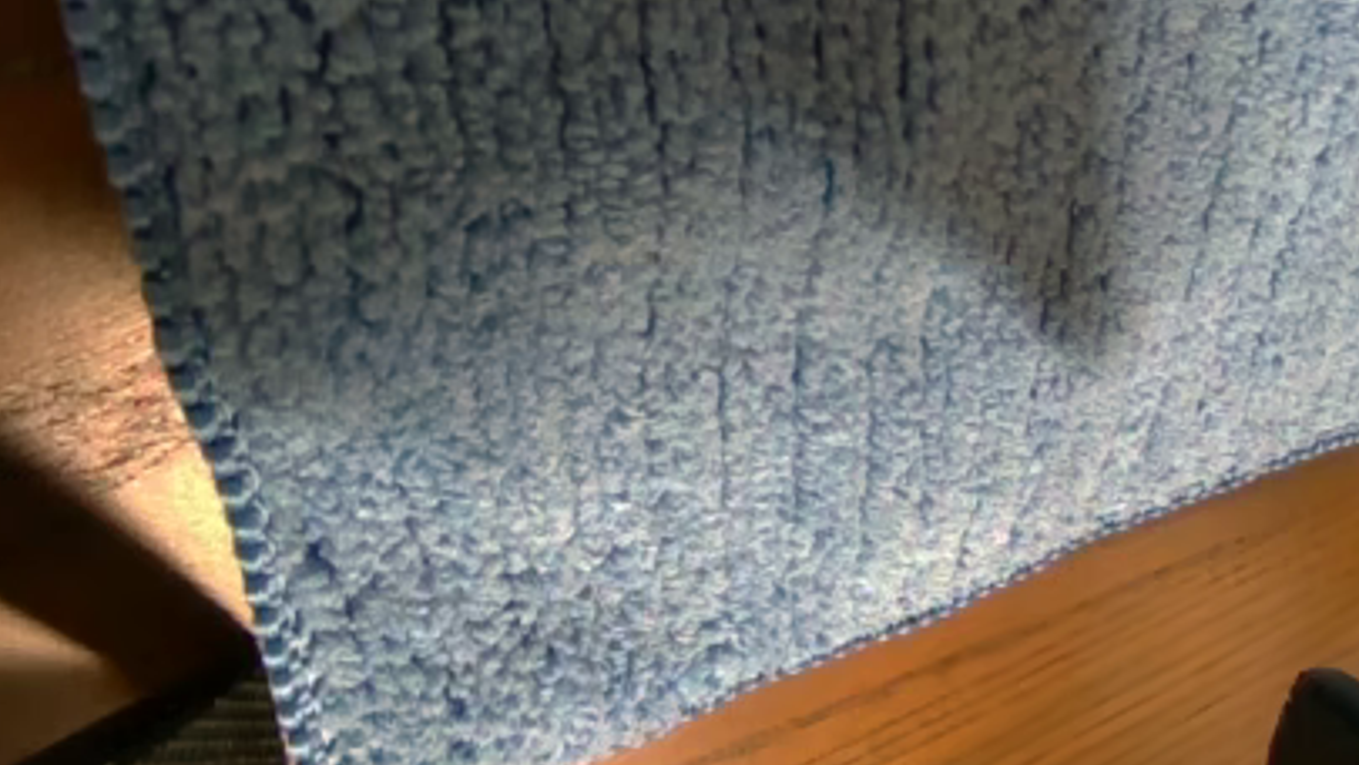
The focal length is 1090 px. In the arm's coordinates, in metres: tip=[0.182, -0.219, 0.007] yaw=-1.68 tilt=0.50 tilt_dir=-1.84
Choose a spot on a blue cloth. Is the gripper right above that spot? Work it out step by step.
Blue cloth: at (853, 145)
Spot straight below the gripper: (683, 620)
Offset right in the image ≈ 0.016 m
Offset up in the image ≈ 0.045 m
Image right, in the arm's axes = (cos(yaw), sin(yaw)) = (cos(-1.68), sin(-1.68)) = (-0.109, -0.994)
Image up, in the arm's axes = (-sin(yaw), cos(yaw)) = (0.994, -0.109)
Move = offset right × image right + offset up × image up = 0.016 × (-0.109, -0.994) + 0.045 × (0.994, -0.109) = (0.043, -0.021) m
New position = tip + move = (0.182, -0.219) + (0.043, -0.021) = (0.225, -0.240) m
Length of the move = √(0.043² + (-0.021)²) = 0.048 m
Lined up (within 0.02 m)? 0.048 ≥ 0.02, so no
